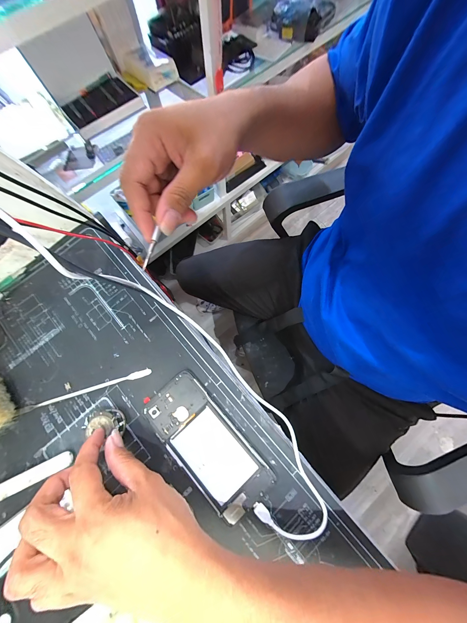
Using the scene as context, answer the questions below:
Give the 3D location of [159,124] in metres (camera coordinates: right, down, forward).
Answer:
(-0.057, -0.142, 0.176)

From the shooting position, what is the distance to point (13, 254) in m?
0.295

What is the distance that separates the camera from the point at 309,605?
15.7 centimetres

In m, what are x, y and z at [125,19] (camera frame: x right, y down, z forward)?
(-0.258, -0.696, 0.551)

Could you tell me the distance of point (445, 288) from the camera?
0.191 metres

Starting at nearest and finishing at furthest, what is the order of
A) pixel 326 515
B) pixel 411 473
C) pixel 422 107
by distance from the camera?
pixel 422 107 → pixel 326 515 → pixel 411 473

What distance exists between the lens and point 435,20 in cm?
15.1

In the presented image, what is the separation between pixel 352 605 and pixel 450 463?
1.010 ft

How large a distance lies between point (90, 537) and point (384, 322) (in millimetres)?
330

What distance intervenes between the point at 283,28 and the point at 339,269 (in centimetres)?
81.6

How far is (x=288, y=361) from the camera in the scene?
568 mm

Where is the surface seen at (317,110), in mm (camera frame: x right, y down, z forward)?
(106, -254, 291)

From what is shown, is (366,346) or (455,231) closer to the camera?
(455,231)

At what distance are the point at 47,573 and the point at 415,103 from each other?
0.433m

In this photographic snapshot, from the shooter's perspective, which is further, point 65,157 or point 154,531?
point 65,157

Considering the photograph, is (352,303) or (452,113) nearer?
(452,113)

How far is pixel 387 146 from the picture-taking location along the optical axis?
20.2 centimetres

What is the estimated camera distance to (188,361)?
0.944ft

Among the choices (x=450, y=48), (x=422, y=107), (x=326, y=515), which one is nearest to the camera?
(x=450, y=48)

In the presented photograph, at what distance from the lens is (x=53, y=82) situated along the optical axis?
72.0 cm

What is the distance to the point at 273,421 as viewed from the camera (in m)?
0.280

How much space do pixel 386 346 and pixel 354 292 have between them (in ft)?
0.242

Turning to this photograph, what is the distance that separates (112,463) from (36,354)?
0.178m
